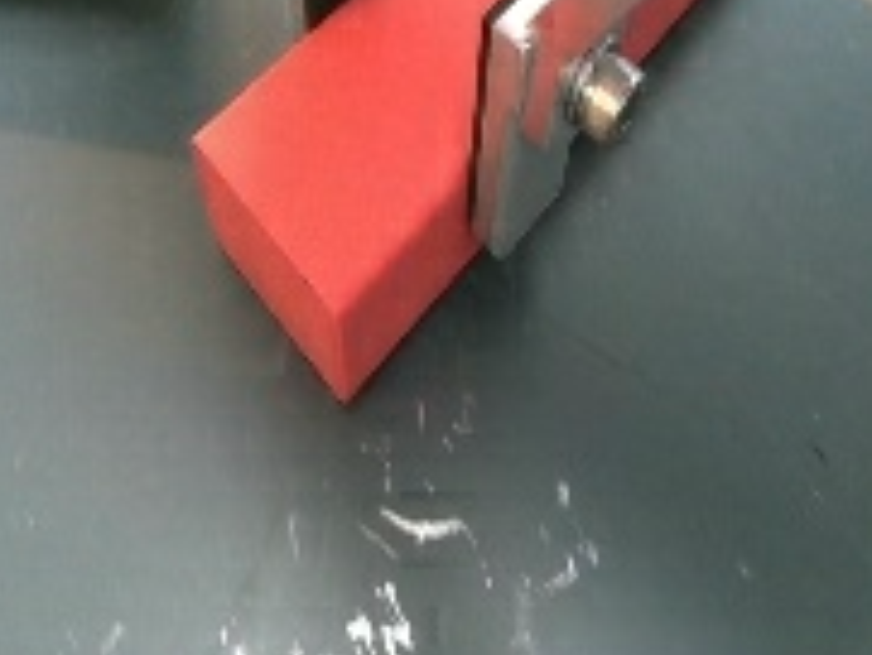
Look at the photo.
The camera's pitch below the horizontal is 63°.
